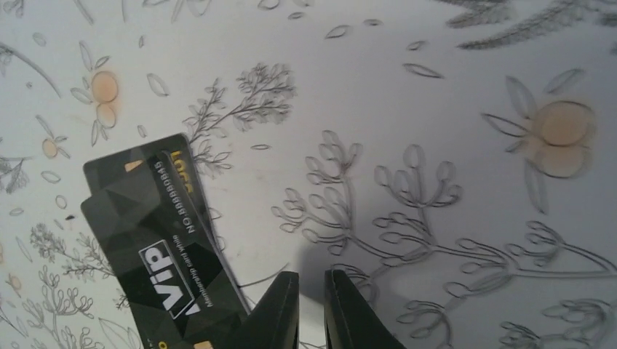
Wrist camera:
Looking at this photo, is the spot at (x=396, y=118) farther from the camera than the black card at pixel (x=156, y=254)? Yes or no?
no
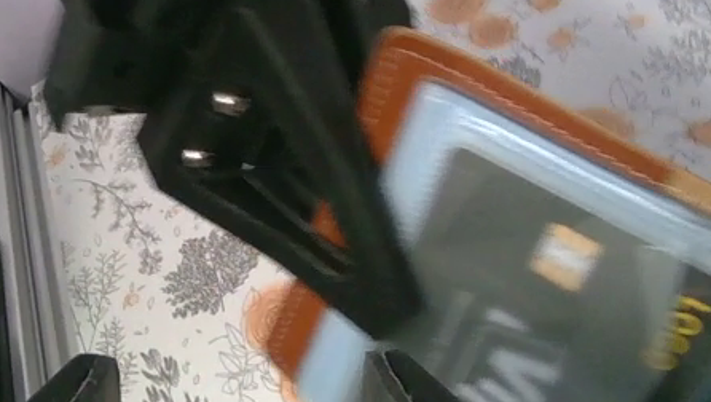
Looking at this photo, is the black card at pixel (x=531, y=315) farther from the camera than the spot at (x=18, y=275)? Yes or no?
no
